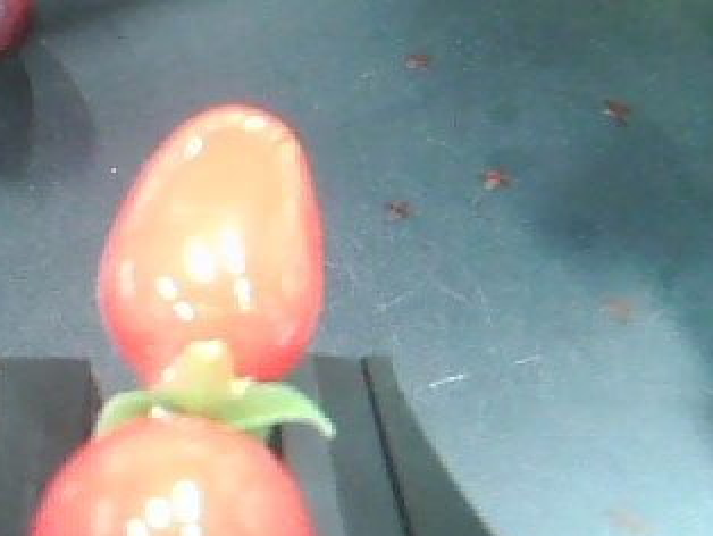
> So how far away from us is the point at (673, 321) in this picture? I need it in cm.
49.6
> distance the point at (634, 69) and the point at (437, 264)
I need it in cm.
15.6
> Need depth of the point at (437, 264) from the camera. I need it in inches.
19.8
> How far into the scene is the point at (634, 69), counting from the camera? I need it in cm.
57.2
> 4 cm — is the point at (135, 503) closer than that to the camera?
no
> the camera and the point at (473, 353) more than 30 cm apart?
yes
